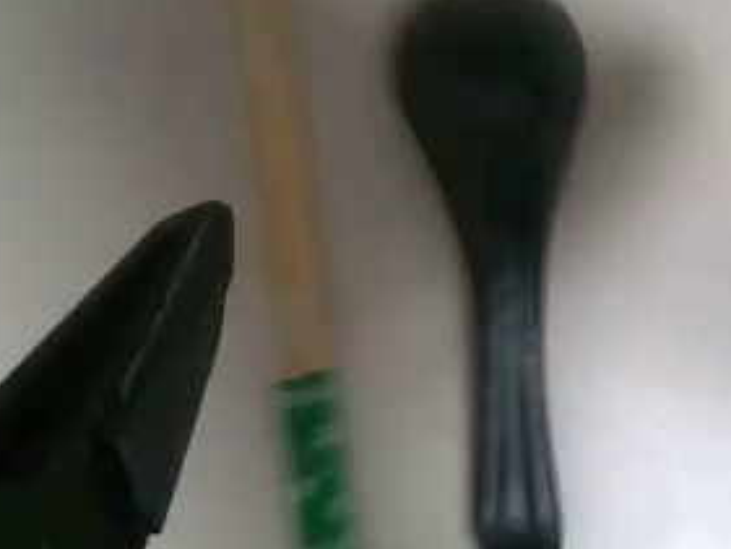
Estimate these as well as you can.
1. What's the camera's distance to the chopsticks @ column 284, row 175? Use cm.
It's 22.8 cm away.
2. how far away is the spoon @ column 500, row 253 from the camera in this shot
Use cm.
21.6 cm, roughly.
3. In this picture, how far from the camera is point column 706, row 147? Use cm.
It's about 21.2 cm away.
4. I need to know: is point column 529, row 225 over 40 cm from the camera?
no
5. how far away is the spoon @ column 500, row 253 from the chopsticks @ column 284, row 175
Use cm.
About 6.0 cm apart.
6. What distance is point column 258, row 199 from the camera at? Use cm.
Somewhere near 22.9 cm.
7. Camera distance of point column 727, row 219? Use cm.
Approximately 21.1 cm.
